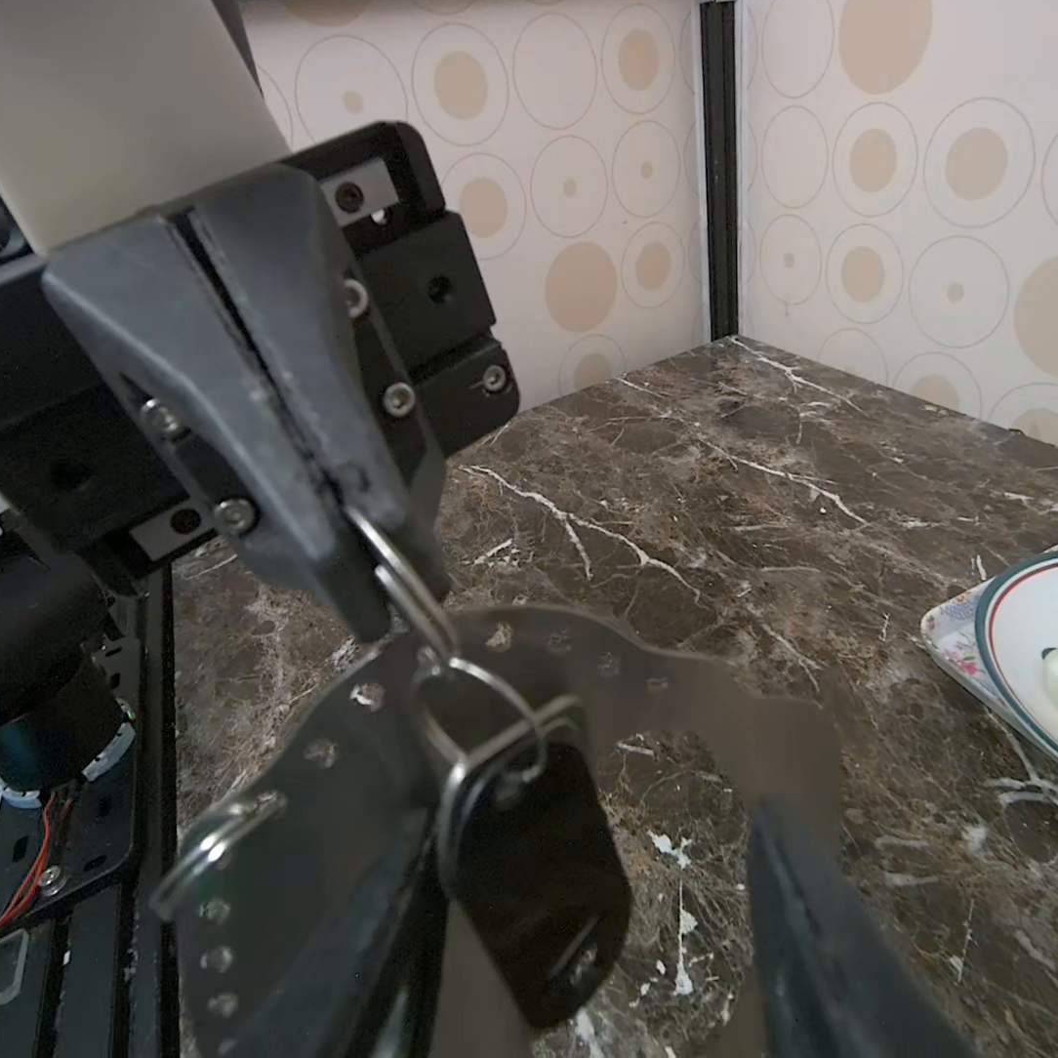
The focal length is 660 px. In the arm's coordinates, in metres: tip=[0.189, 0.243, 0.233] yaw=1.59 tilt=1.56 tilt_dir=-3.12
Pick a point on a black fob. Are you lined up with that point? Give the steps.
Black fob: at (537, 871)
Going straight down, the gripper lands at: (599, 842)
Error right in the image ≈ -0.006 m
Error up in the image ≈ -0.013 m
Image right, in the arm's axes = (cos(yaw), sin(yaw)) = (cos(1.59), sin(1.59)) = (-0.019, 1.000)
Image up, in the arm's axes = (-sin(yaw), cos(yaw)) = (-1.000, -0.019)
Move = error right × image right + error up × image up = -0.006 × (-0.019, 1.000) + (-0.013) × (-1.000, -0.019) = (0.013, -0.006) m
Target = tip + move = (0.189, 0.243) + (0.013, -0.006) = (0.202, 0.237) m
Length of the move = √(0.013² + (-0.006)²) = 0.014 m
Lined up (within 0.02 m)? 0.014 < 0.02, so yes
